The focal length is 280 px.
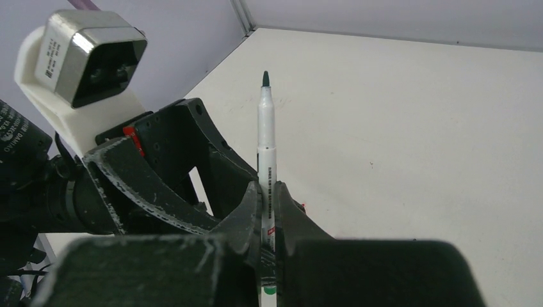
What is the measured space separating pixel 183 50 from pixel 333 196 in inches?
23.02

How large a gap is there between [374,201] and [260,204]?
29.1 cm

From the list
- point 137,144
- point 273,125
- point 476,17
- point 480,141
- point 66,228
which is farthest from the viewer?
point 476,17

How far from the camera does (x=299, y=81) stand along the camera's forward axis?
57.0 centimetres

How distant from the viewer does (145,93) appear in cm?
70.4

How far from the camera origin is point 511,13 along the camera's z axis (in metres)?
0.418

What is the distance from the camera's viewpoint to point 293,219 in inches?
3.66

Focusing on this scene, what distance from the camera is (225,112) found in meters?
0.587

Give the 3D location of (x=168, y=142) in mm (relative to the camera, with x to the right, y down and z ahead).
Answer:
(-70, -9, 185)

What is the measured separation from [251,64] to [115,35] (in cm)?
55.8

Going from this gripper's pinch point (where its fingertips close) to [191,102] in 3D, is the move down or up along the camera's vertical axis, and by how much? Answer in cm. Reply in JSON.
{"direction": "up", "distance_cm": 5.5}

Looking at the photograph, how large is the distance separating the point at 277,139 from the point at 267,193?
0.370 m

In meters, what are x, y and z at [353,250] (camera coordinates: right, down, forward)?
(0.010, 0.012, 0.034)

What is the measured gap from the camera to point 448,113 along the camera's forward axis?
0.405 metres

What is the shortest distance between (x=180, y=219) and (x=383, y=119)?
1.259 ft

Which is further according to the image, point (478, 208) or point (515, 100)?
point (515, 100)

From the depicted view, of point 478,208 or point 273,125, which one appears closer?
point 273,125

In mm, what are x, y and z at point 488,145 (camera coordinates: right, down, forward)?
(281, -13, 355)

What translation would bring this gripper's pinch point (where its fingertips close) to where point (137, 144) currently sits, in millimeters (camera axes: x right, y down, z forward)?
(-79, -24, 16)

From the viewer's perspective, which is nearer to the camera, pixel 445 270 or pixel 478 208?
pixel 445 270

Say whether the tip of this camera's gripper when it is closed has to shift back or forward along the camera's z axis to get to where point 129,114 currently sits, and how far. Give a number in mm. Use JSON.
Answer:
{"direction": "forward", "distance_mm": 23}

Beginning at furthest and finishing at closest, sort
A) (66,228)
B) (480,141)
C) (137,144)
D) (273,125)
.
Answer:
(480,141) > (66,228) > (137,144) > (273,125)

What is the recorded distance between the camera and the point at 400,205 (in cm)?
34.6

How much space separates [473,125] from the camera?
0.380m

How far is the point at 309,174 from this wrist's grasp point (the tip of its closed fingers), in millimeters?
276

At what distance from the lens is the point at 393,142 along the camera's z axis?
1.331 feet

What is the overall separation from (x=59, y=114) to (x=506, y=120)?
48.2 centimetres
